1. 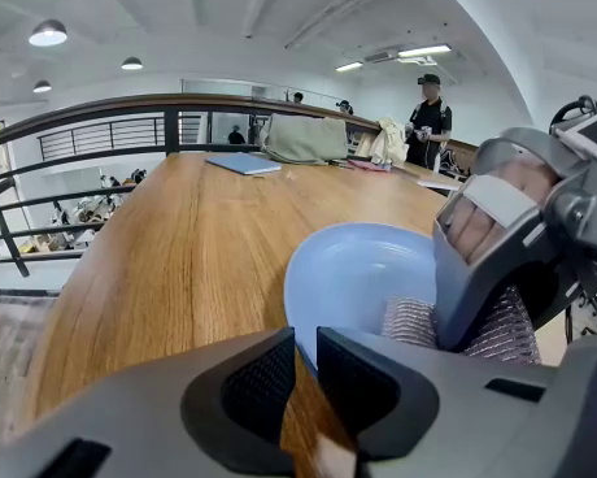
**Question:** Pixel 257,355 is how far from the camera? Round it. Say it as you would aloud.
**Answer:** three inches

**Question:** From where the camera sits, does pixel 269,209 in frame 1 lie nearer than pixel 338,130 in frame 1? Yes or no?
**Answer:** yes

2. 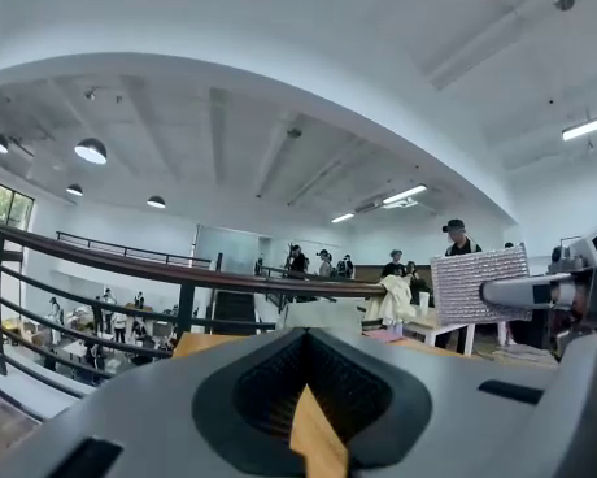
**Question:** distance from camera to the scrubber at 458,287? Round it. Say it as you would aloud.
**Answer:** seven inches

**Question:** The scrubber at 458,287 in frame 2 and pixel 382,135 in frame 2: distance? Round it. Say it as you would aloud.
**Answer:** sixty-one inches

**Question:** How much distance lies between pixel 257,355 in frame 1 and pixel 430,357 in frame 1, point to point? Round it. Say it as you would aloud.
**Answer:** three inches

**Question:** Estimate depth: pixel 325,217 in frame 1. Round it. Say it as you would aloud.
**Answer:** thirteen inches

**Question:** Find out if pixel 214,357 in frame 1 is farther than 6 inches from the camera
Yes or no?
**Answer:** no

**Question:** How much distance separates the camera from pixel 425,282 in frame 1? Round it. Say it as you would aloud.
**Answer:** eight inches

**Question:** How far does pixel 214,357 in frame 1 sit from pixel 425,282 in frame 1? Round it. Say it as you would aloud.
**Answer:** nine inches

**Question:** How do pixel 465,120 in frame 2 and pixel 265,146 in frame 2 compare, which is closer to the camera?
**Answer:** pixel 465,120 in frame 2

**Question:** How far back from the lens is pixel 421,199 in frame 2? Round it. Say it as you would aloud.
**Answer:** one hundred sixty-five inches

